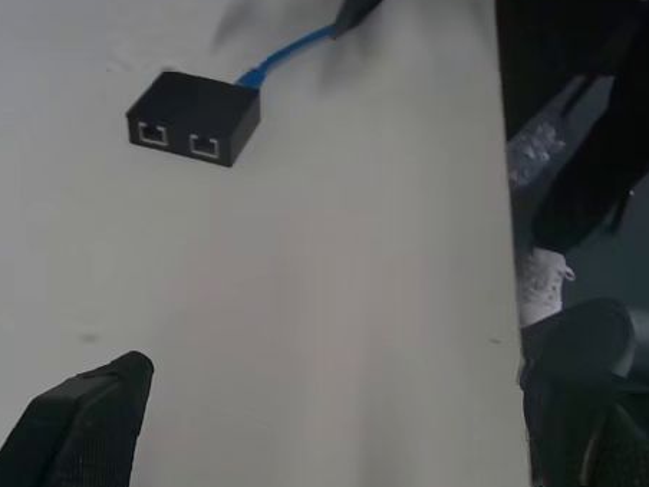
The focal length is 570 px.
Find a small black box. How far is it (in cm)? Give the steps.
Location: (190, 115)
Endpoints: (135, 104), (253, 130)
Size in pixels = sqrt((253 - 135)^2 + (130 - 104)^2) = 121 px
Physical size: about 5.8 cm
Depth = focal length * physical size / size in pixels = 570 * 5.8 / 121 = 27.3 cm
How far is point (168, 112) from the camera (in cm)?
27.0
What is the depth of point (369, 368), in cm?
20.9
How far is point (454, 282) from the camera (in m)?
0.24
